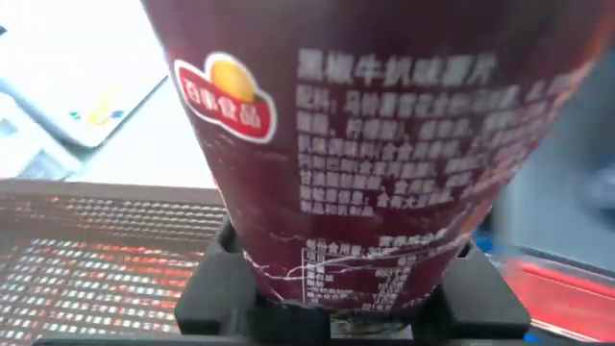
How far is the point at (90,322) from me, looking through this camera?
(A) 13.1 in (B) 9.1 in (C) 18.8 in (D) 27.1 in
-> (A)
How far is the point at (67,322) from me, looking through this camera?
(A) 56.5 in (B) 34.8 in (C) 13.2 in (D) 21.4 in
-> (C)
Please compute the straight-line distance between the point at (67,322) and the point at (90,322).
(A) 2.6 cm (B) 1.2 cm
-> (A)
